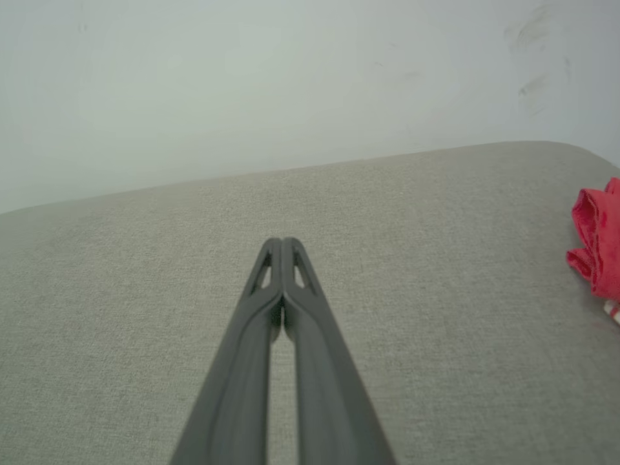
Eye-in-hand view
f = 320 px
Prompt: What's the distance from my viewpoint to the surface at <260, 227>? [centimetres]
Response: 35.6 centimetres

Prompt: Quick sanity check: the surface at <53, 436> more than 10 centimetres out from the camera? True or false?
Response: true

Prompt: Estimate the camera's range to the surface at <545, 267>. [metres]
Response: 0.269 metres

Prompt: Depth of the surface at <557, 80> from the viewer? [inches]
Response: 21.6 inches

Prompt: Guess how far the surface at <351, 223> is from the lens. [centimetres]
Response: 34.1 centimetres

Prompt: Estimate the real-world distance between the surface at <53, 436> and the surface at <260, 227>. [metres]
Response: 0.250 metres

